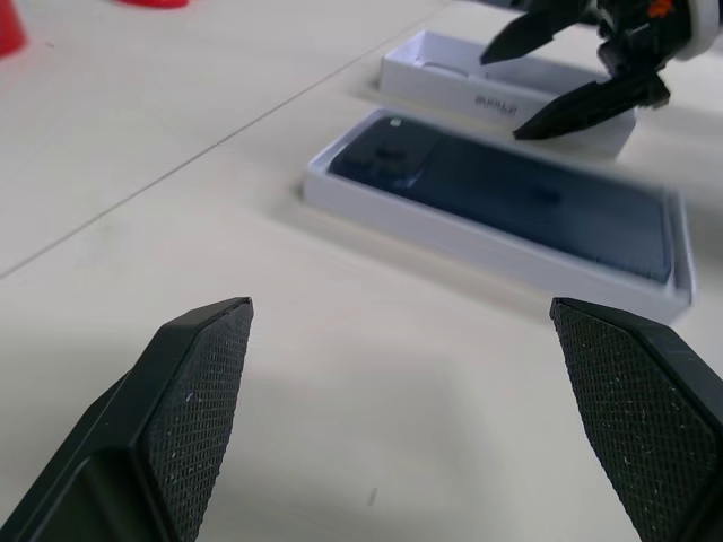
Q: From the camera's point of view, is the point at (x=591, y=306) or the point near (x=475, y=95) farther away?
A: the point near (x=475, y=95)
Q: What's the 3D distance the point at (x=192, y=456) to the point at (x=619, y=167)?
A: around 0.33 m
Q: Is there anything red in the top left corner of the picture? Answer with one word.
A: Yes
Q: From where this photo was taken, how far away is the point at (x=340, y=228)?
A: around 0.22 m
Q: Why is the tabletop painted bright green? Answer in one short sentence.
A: The tabletop isn't green; it is a pale off-white.
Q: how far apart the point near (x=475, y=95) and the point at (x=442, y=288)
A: around 0.18 m
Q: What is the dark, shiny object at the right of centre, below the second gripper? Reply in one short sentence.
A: It looks like a dark smartphone lying in an open white box.
